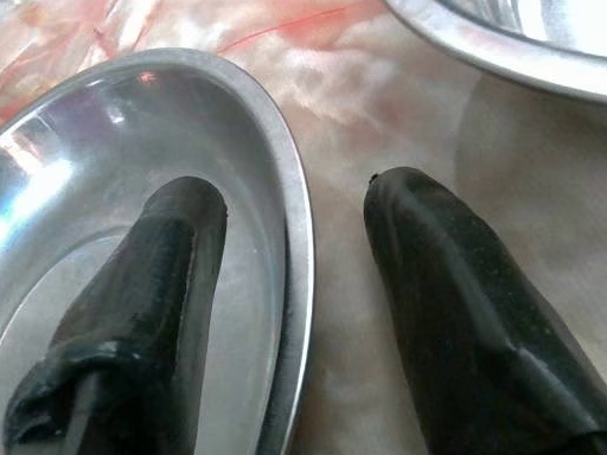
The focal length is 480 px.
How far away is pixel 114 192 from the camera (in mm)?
180

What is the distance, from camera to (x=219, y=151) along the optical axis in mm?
158

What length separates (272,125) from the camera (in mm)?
115

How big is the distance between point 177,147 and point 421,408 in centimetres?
12.5

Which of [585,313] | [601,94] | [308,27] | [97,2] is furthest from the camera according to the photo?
[97,2]

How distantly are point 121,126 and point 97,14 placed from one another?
0.145 m

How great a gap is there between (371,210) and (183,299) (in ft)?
0.153

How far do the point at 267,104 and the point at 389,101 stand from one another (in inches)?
1.44

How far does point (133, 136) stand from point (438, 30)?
13.1cm

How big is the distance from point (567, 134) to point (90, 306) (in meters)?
0.097

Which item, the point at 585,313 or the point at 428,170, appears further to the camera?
the point at 428,170

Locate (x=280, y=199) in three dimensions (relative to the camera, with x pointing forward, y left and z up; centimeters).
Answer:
(9.8, 0.5, 0.6)

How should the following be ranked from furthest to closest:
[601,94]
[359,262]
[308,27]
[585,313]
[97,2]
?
[97,2] > [308,27] > [359,262] > [585,313] > [601,94]

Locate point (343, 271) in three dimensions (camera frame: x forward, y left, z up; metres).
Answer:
(0.112, -0.009, -0.010)

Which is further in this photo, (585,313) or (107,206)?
(107,206)

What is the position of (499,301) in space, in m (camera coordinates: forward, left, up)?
(0.060, -0.024, -0.009)

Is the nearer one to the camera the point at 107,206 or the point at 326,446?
the point at 326,446

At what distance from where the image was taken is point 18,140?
185 millimetres

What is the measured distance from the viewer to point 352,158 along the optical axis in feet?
0.436

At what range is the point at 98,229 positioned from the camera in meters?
0.180

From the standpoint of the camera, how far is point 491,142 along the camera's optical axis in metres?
0.114

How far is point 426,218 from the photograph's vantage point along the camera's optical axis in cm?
7.5

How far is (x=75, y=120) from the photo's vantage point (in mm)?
179
